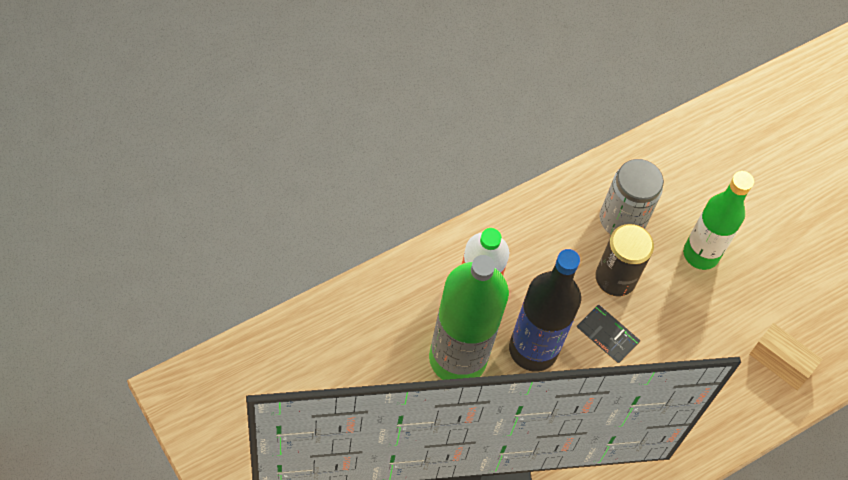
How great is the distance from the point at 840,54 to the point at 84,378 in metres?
1.602

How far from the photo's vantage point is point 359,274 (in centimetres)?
216.1

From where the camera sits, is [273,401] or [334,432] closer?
[273,401]

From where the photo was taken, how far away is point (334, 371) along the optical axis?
6.839 ft

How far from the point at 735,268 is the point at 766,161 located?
0.211m

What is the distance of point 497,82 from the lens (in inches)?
130.43

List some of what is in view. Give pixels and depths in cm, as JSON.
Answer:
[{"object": "card", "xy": [608, 333], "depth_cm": 214.9}, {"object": "block", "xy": [785, 356], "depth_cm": 210.2}]

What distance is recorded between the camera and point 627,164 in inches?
84.13

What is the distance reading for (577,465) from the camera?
1.926m

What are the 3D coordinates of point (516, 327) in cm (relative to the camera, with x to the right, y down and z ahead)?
(13.4, 12.7, 205.5)

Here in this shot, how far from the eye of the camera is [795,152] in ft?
7.643

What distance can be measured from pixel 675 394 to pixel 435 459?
32.7cm

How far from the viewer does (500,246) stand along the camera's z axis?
6.723 feet

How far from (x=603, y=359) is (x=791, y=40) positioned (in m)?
1.598

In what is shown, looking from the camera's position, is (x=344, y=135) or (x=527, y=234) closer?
(x=527, y=234)

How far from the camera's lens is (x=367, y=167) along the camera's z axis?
10.427ft

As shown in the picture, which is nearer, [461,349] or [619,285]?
[461,349]

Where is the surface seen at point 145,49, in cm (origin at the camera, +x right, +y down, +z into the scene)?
(-64.5, -44.1, 327.3)
